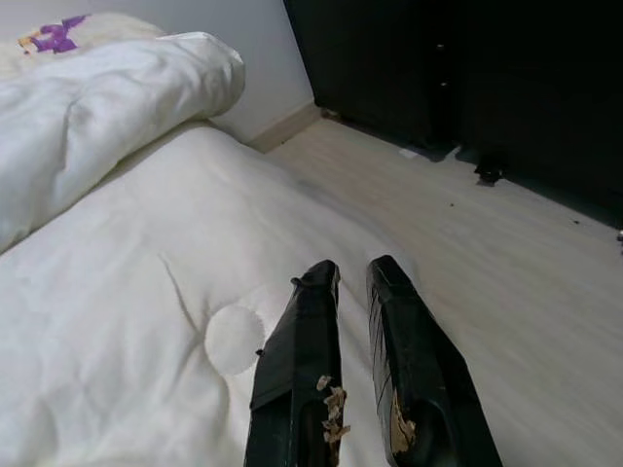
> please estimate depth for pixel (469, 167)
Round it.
~89 cm
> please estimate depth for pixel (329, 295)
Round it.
~8 cm
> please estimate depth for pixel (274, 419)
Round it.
~6 cm
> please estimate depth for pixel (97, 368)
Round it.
~19 cm
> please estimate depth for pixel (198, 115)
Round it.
~39 cm
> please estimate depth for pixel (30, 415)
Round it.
~18 cm
